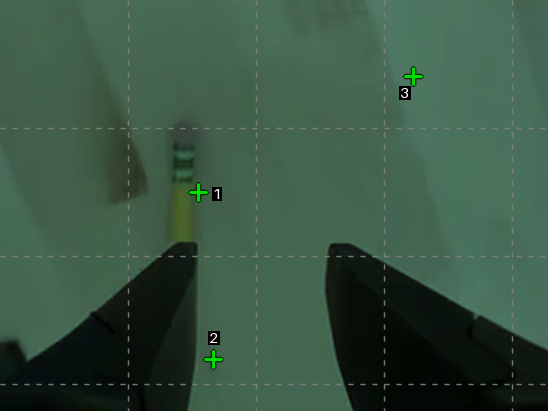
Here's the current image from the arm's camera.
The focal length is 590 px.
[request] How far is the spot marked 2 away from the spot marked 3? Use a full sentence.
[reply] Between the spot marked 2 and the spot marked 3, the distance is 13.1 cm.
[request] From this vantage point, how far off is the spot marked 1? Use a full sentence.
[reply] In this image, the depth of the spot marked 1 is roughly 21.3 cm.
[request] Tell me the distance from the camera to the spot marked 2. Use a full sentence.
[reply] Judging by eye, the spot marked 2 is 23.2 cm from the camera.
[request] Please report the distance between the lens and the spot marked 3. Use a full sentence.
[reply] From where the picture was taken, the spot marked 3 is about 20.9 cm away.
